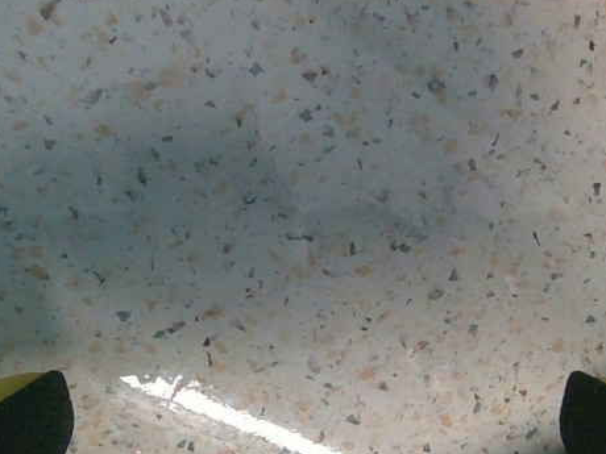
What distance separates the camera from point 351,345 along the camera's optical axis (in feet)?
0.40

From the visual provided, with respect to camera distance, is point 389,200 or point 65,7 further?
point 389,200

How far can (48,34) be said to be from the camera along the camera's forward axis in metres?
0.10

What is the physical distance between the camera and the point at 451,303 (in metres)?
0.13

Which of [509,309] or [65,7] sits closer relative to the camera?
[65,7]

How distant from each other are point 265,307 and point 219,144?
0.04 meters

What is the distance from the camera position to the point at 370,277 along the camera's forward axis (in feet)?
0.39

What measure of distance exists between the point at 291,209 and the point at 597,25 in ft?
0.28

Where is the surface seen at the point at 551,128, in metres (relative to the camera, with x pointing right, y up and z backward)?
(0.060, 0.024, -0.123)

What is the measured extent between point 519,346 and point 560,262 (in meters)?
0.02

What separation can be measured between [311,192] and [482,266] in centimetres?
4.8

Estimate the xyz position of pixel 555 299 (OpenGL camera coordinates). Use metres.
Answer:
(0.066, -0.019, -0.133)

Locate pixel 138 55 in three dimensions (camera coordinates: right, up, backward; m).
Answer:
(-0.032, 0.034, -0.100)

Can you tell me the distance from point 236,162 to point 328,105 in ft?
0.08

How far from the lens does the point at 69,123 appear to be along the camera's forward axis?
99mm

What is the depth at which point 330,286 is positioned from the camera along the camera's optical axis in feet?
0.39

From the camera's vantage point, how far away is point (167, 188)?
0.11m

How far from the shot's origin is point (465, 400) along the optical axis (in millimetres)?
133

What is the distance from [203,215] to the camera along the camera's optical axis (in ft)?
0.36

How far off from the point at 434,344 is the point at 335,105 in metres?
0.06
